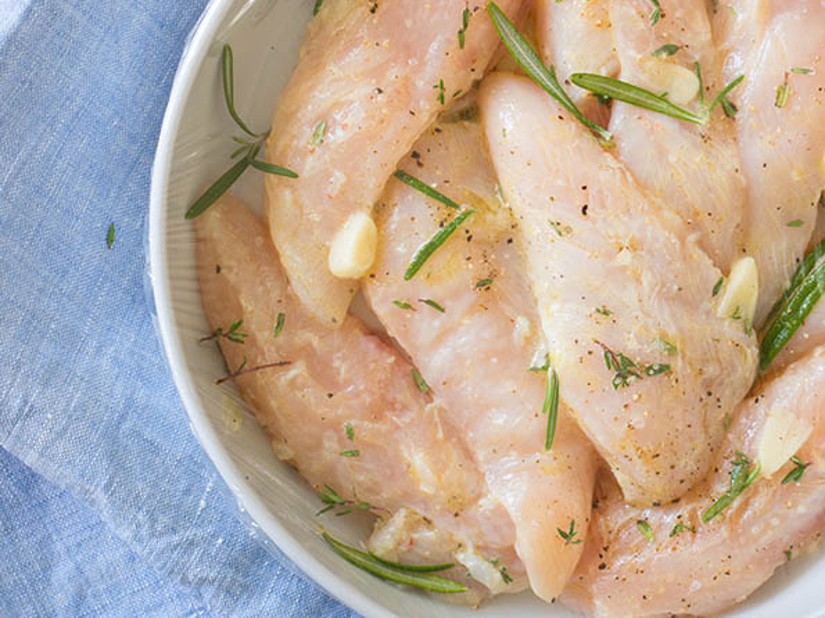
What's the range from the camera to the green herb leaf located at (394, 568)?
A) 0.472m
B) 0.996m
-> A) 0.472m
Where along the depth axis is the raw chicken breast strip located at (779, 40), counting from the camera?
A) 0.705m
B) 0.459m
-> B) 0.459m
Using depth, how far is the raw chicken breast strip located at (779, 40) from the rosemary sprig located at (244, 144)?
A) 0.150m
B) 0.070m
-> A) 0.150m
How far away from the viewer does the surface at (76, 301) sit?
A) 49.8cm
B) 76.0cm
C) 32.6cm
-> A) 49.8cm
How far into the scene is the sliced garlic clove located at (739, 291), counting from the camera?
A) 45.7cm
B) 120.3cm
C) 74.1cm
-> A) 45.7cm
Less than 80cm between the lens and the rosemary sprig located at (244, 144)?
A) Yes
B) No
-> A) Yes
